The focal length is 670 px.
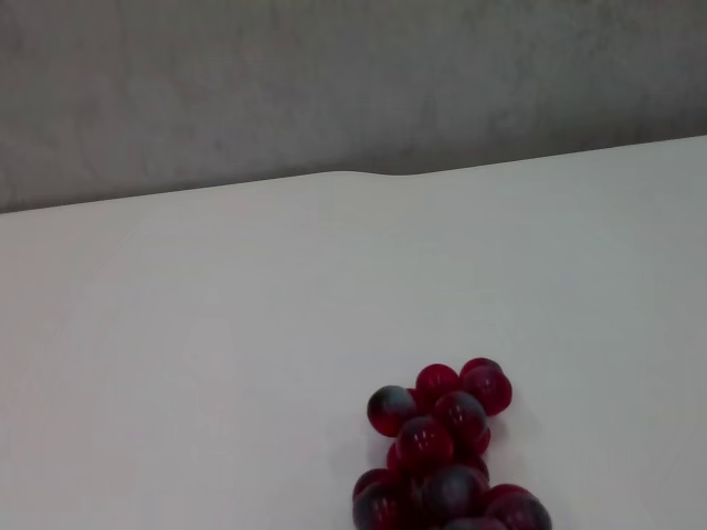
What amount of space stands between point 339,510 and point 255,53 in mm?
289

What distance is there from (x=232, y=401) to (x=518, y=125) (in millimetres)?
298

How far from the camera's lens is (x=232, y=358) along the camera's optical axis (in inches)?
12.40

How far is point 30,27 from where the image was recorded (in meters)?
0.393

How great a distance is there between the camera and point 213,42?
0.413 m

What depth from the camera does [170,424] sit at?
28.3cm

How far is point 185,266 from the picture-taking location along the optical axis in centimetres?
38.5

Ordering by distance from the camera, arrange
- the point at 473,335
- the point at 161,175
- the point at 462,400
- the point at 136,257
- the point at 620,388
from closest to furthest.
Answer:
the point at 462,400
the point at 620,388
the point at 473,335
the point at 136,257
the point at 161,175

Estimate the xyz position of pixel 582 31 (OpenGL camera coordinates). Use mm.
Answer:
(157, 157, -451)

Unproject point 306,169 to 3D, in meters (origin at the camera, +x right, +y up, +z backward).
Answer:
(-0.028, 0.069, -0.468)

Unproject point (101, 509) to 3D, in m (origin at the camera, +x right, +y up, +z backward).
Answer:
(-0.090, -0.089, -0.250)

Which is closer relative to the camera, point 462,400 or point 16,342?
point 462,400

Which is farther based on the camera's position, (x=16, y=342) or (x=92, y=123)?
(x=92, y=123)

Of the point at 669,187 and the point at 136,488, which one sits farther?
the point at 669,187

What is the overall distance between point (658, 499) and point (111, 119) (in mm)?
364

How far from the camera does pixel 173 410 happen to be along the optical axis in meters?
0.290

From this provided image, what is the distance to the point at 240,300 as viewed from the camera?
13.92 inches

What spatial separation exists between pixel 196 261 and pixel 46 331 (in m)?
0.086

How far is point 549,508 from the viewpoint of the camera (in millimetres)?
235

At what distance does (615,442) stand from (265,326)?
0.543ft

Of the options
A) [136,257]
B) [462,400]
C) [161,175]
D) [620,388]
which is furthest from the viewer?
[161,175]

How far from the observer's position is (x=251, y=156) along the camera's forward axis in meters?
0.455

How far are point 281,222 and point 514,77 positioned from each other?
190 millimetres
